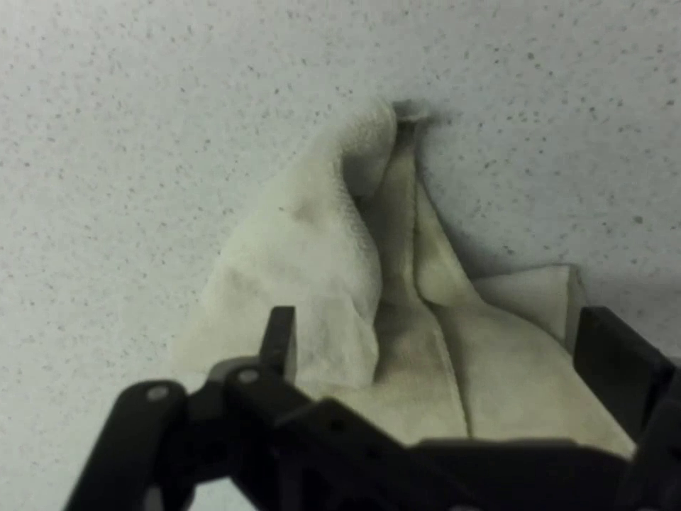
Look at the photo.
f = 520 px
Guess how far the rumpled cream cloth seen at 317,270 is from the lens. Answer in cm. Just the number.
21.1
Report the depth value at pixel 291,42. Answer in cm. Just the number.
19.9
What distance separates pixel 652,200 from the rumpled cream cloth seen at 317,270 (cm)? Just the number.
13.1
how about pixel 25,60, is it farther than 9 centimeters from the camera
yes
